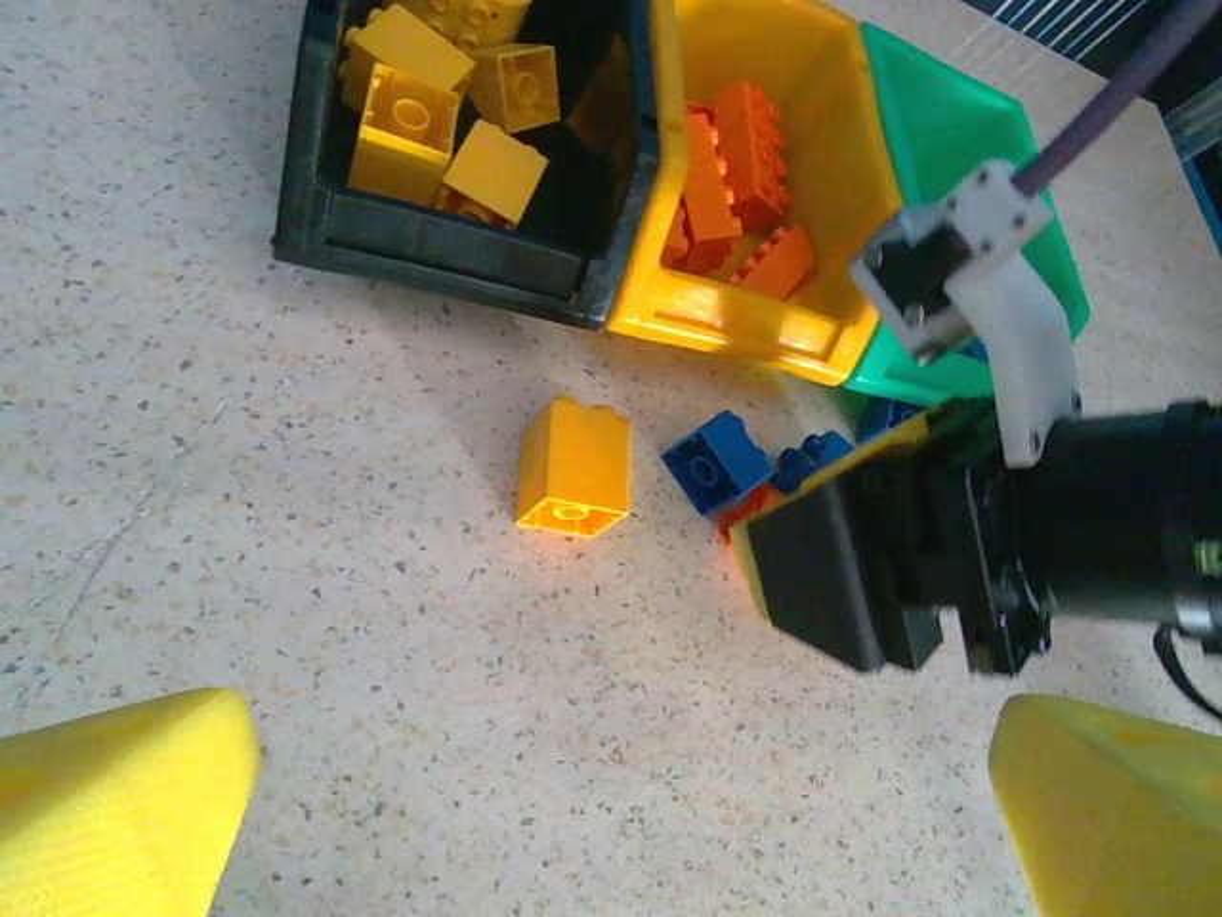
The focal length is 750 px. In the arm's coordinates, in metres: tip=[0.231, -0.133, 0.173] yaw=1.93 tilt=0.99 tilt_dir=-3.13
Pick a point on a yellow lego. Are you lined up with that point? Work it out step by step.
Yellow lego: at (575, 472)
Where the gripper would land if lowered vertically: (373, 767)
Gap right in the picture: about 0.048 m
Gap up in the picture: about 0.095 m
Picture right, in the arm's axes = (cos(yaw), sin(yaw)) = (cos(1.93), sin(1.93)) = (-0.352, 0.936)
Picture up, in the arm's axes = (-sin(yaw), cos(yaw)) = (-0.936, -0.352)
Move = gap right * picture right + gap up * picture up = 0.048 * (-0.352, 0.936) + 0.095 * (-0.936, -0.352) = (-0.106, 0.011) m
Target = tip + move = (0.231, -0.133) + (-0.106, 0.011) = (0.125, -0.122) m
Length of the move = sqrt((-0.106)^2 + 0.011^2) = 0.107 m
Lined up (within 0.02 m)? 0.107 >= 0.02, so no
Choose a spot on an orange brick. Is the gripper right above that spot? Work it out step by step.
Orange brick: at (774, 272)
Where the gripper would land if lowered vertically: (373, 767)
Gap right in the picture: about 0.138 m
Gap up in the picture: about 0.209 m
Picture right, in the arm's axes = (cos(yaw), sin(yaw)) = (cos(1.93), sin(1.93)) = (-0.352, 0.936)
Picture up, in the arm's axes = (-sin(yaw), cos(yaw)) = (-0.936, -0.352)
Move = gap right * picture right + gap up * picture up = 0.138 * (-0.352, 0.936) + 0.209 * (-0.936, -0.352) = (-0.244, 0.056) m
Target = tip + move = (0.231, -0.133) + (-0.244, 0.056) = (-0.013, -0.077) m
Length of the move = sqrt((-0.244)^2 + 0.056^2) = 0.250 m
Lined up (within 0.02 m)? 0.250 >= 0.02, so no
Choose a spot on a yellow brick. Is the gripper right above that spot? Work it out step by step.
Yellow brick: at (405, 138)
Where the gripper would land if lowered vertically: (373, 767)
Gap right in the picture: about -0.027 m (measured parallel to the ground, though from here the point appears right of the landing spot)
Gap up in the picture: about 0.206 m
Picture right, in the arm's axes = (cos(yaw), sin(yaw)) = (cos(1.93), sin(1.93)) = (-0.352, 0.936)
Picture up, in the arm's axes = (-sin(yaw), cos(yaw)) = (-0.936, -0.352)
Move = gap right * picture right + gap up * picture up = -0.027 * (-0.352, 0.936) + 0.206 * (-0.936, -0.352) = (-0.183, -0.098) m
Target = tip + move = (0.231, -0.133) + (-0.183, -0.098) = (0.048, -0.231) m
Length of the move = sqrt((-0.183)^2 + (-0.098)^2) = 0.208 m
Lined up (within 0.02 m)? 0.208 >= 0.02, so no
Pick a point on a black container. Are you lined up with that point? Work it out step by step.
Black container: at (554, 268)
Where the gripper would land if lowered vertically: (373, 767)
Gap right in the picture: about 0.033 m
Gap up in the picture: about 0.170 m
Picture right, in the arm's axes = (cos(yaw), sin(yaw)) = (cos(1.93), sin(1.93)) = (-0.352, 0.936)
Picture up, in the arm's axes = (-sin(yaw), cos(yaw)) = (-0.936, -0.352)
Move = gap right * picture right + gap up * picture up = 0.033 * (-0.352, 0.936) + 0.170 * (-0.936, -0.352) = (-0.171, -0.029) m
Target = tip + move = (0.231, -0.133) + (-0.171, -0.029) = (0.060, -0.162) m
Length of the move = sqrt((-0.171)^2 + (-0.029)^2) = 0.173 m
Lined up (within 0.02 m)? 0.173 >= 0.02, so no
